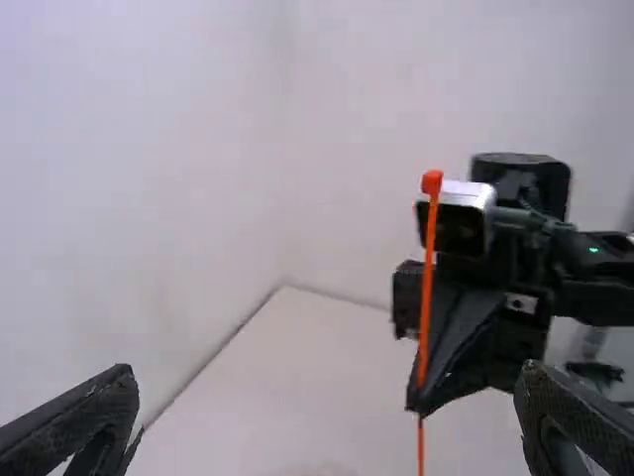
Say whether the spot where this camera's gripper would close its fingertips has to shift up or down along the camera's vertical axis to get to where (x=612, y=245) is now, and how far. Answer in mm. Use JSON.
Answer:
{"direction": "up", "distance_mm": 32}

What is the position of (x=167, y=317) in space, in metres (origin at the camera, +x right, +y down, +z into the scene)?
(-0.270, 0.130, 0.659)

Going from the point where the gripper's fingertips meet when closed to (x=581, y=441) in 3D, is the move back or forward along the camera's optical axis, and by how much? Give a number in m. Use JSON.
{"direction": "back", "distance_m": 0.023}

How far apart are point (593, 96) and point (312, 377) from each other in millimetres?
782

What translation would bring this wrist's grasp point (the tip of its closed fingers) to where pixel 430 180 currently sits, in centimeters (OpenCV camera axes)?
(4.1, -5.8, 5.7)

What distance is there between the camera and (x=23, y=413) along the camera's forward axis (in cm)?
43.6

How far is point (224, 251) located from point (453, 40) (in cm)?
64.4

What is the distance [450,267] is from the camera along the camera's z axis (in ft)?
0.841

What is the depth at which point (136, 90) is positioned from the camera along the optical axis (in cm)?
50.9

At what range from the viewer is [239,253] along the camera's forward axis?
856 millimetres

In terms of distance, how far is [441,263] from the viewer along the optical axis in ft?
0.854

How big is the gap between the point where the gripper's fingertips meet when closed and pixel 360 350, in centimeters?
81.8

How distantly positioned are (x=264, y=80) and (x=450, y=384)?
771mm

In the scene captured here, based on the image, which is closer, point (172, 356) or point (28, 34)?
point (28, 34)

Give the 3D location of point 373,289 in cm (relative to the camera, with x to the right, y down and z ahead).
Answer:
(13.1, 12.8, 104.7)

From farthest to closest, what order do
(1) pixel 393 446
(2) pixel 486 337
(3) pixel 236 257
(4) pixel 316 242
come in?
(4) pixel 316 242, (3) pixel 236 257, (1) pixel 393 446, (2) pixel 486 337

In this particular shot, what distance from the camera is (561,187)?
0.285m

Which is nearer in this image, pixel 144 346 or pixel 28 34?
pixel 28 34

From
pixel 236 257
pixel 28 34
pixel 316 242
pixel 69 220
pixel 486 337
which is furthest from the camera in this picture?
pixel 316 242

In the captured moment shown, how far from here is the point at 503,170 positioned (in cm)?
28.0

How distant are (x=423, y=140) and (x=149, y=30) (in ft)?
1.936

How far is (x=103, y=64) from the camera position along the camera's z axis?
0.456 m

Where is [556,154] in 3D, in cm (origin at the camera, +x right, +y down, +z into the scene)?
(47.9, -18.2, 79.7)

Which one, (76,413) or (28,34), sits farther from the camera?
(28,34)

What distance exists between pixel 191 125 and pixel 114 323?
1.073 ft

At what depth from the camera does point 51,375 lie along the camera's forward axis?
460 millimetres

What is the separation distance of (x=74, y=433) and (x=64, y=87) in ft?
1.530
